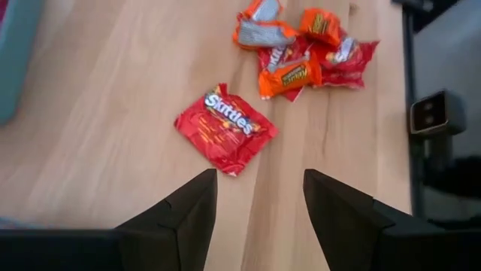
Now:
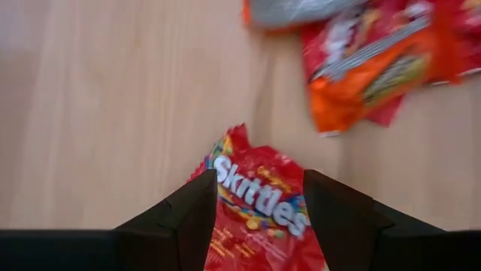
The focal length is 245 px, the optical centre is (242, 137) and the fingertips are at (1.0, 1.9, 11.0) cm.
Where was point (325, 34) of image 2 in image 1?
[270, 53]
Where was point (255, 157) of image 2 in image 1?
[231, 97]
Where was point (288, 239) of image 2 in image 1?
[242, 135]
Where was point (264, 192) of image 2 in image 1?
[233, 112]
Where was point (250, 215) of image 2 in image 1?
[225, 121]
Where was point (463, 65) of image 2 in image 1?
[323, 80]
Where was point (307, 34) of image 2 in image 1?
[262, 52]
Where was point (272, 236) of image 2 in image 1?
[234, 132]
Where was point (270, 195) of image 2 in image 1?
[236, 114]
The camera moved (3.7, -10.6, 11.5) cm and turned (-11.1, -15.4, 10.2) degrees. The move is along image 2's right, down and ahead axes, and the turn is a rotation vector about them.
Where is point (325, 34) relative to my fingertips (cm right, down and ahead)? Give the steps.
In image 1: (270, 53)
Lens distortion: small
With the camera's turn undone = (270, 53) rotated by (11.1, 15.4, -10.2) degrees = (324, -23)
Parallax in y = -23 - 34 = -57 px
Pixels from centre = -23 - 137 = -160 px
Depth = (focal length * move down - pixels from centre * move ahead) / parallax = (245 * (-10.6) - (-160) * 11.5) / (-57) = (-2597 - (-1840)) / (-57) = -757 / (-57) = 13.3 cm
Right of the camera = (x - centre x) * depth / focal length = (325 - 242) * 13.3 / 245 = 4.5 cm
Down from the camera = (y - centre y) * depth / focal length = (34 - 137) * 13.3 / 245 = -5.6 cm
Offset = (right, down, depth) - fingertips = (4.5, -5.6, 13.3) - (1.0, 1.9, 11.0) = (3.5, -7.5, 2.3) cm
Would closing now pinch that exact spot? no
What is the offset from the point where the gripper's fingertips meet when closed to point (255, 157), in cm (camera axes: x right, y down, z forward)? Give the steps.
In image 1: (231, 97)
Lens distortion: small
With the camera's turn undone = (231, 97) rotated by (11.1, 15.4, -10.2) degrees = (287, 41)
Parallax in y = 41 - 157 = -116 px
Pixels from centre = 41 - 137 = -96 px
Depth = (focal length * move down - pixels from centre * move ahead) / parallax = (245 * (-10.6) - (-96) * 11.5) / (-116) = (-2597 - (-1104)) / (-116) = -1493 / (-116) = 12.9 cm
Right of the camera = (x - centre x) * depth / focal length = (255 - 242) * 12.9 / 245 = 0.7 cm
Down from the camera = (y - centre y) * depth / focal length = (157 - 137) * 12.9 / 245 = 1.1 cm
Offset = (right, down, depth) - fingertips = (0.7, 1.1, 12.9) - (1.0, 1.9, 11.0) = (-0.3, -0.8, 1.9) cm
Would closing now pinch that exact spot? no
